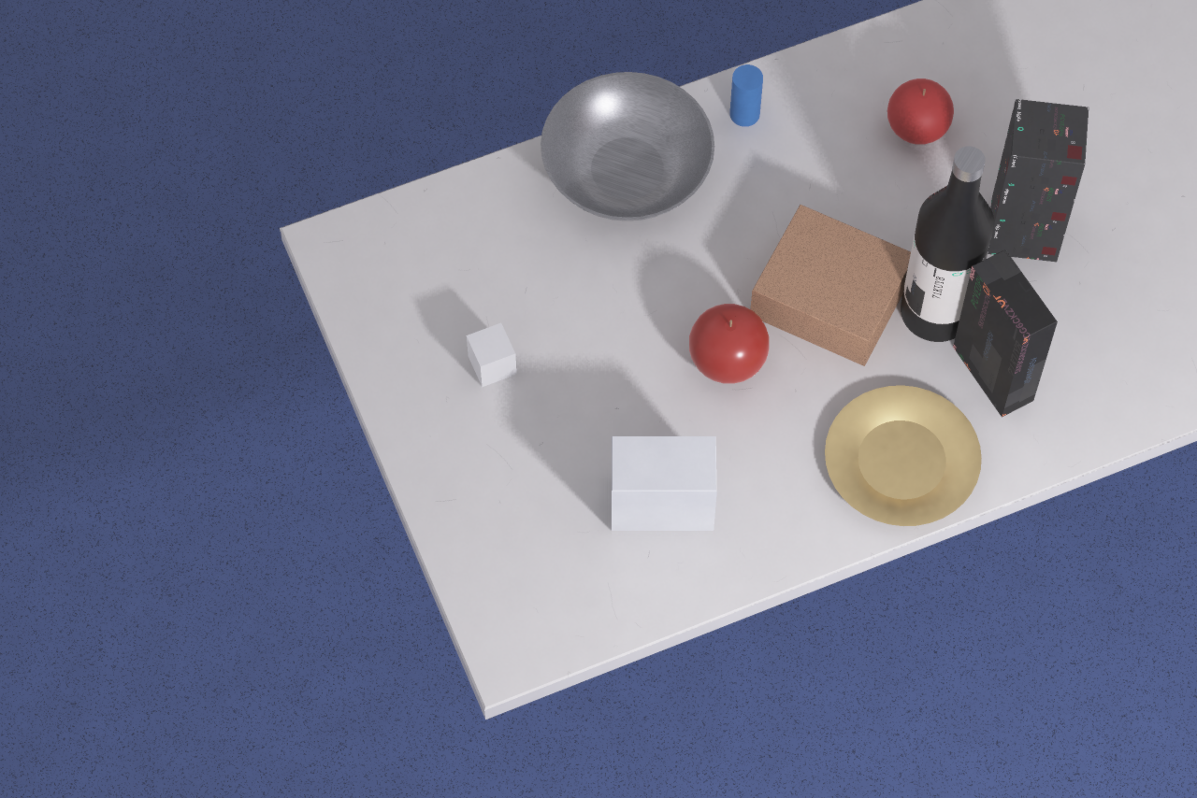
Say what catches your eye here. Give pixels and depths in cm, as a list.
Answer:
- bowl (627, 146): 303.7 cm
- cylinder (746, 95): 299.8 cm

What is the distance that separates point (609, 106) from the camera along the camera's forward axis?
304.0 centimetres

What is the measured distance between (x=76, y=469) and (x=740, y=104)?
3.575 ft

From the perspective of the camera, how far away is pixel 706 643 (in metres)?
3.486

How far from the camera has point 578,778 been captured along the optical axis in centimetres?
340.6

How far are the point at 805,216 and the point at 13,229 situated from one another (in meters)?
1.300

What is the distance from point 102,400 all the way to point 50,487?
0.137 metres

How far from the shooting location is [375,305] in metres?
2.953

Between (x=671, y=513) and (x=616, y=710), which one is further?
(x=616, y=710)

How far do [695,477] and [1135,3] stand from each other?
815mm

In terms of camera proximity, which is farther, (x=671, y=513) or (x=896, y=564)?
(x=896, y=564)

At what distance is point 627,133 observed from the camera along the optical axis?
3044 millimetres

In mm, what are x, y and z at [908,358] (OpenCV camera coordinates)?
(324, -43, 2923)

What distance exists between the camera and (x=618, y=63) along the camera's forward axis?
12.728 ft

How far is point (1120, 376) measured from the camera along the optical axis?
2.913 metres

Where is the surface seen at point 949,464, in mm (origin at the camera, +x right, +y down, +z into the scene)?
(360, 68, 2860)

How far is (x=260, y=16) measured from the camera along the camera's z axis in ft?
12.848

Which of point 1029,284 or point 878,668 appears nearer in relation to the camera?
point 1029,284
